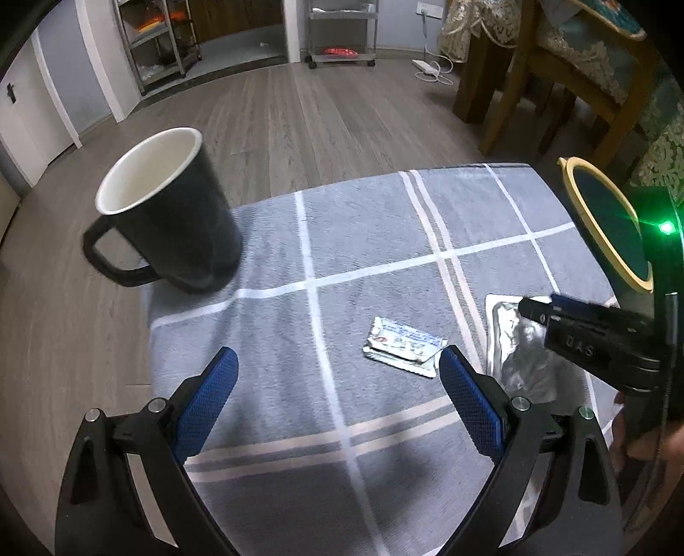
Does the spot at pixel (239,479) appear deeper in the image than the spot at pixel (390,296)? Return a boolean. false
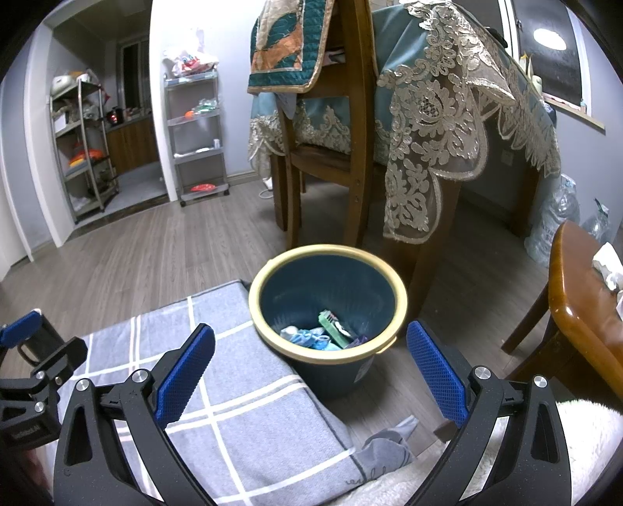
Does the spot at pixel (212,216) appear deeper in the image than the spot at pixel (324,393)? Return a boolean. true
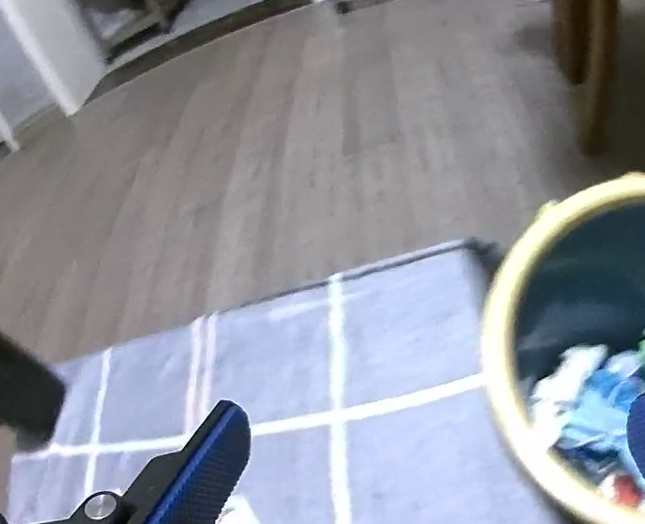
Does the spot at pixel (411,138) appear deeper in the image than the spot at pixel (182,380)? Return a boolean. true
